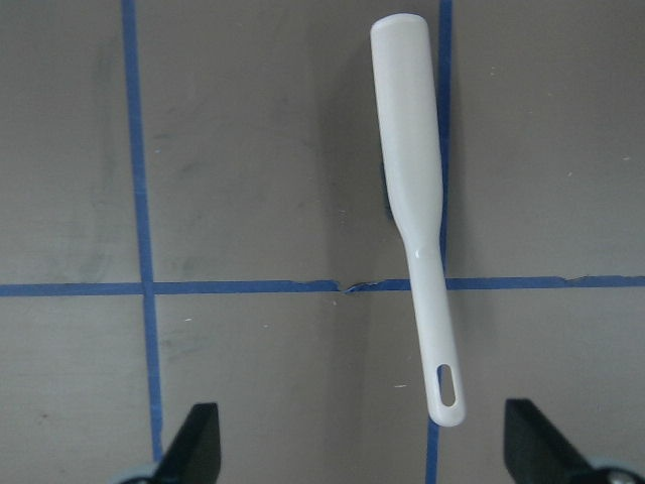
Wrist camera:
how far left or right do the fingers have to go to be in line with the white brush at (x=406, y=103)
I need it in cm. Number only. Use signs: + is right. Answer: 4.2
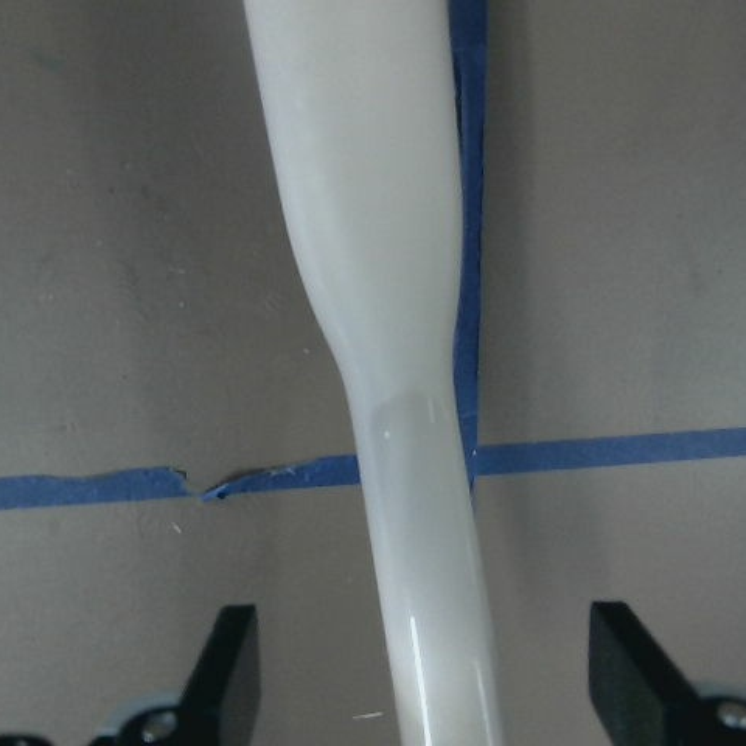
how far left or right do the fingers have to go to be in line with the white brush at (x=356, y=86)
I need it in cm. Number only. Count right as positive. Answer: -1.4
